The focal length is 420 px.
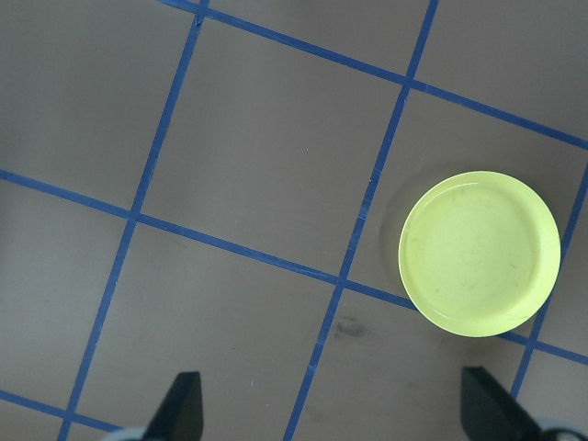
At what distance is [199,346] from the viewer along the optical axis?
479 mm

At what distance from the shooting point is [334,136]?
1.562 feet

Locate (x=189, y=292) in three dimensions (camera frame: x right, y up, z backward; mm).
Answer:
(-121, -81, -477)

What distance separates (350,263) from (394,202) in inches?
3.35

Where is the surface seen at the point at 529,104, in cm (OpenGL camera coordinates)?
(26.5, 13.2, -48.4)

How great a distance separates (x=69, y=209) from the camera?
1.532 ft

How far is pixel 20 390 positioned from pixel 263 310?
286mm

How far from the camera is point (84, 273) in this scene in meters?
0.471

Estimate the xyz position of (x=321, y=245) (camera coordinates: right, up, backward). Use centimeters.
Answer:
(2.7, -2.9, -48.1)

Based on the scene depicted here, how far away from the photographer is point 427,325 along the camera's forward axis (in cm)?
49.0

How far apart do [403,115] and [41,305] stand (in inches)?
17.95

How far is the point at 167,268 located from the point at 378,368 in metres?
0.265

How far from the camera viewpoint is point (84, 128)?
46.4 centimetres

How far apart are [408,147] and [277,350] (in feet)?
0.899

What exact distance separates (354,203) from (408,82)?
149 mm

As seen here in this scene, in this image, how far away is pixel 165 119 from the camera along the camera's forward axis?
18.42 inches

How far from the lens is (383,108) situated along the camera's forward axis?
47.7 centimetres

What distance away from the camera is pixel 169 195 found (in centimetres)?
47.1
